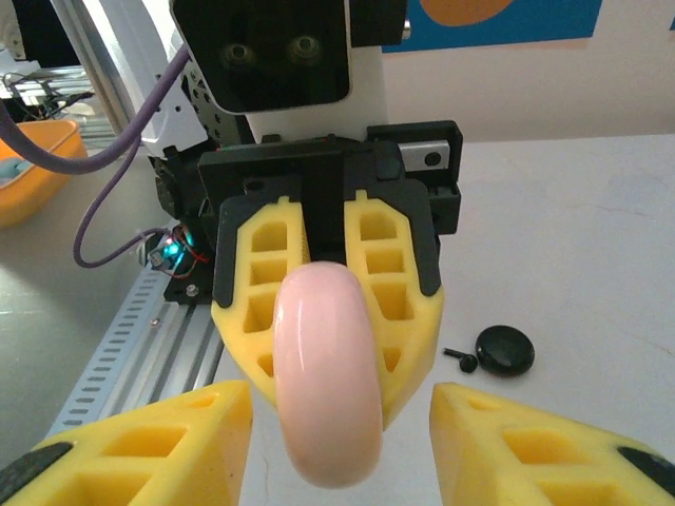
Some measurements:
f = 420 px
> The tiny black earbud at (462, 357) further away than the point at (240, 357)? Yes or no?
yes
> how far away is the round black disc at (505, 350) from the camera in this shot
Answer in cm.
35.6
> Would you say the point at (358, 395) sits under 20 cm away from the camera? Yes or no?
yes
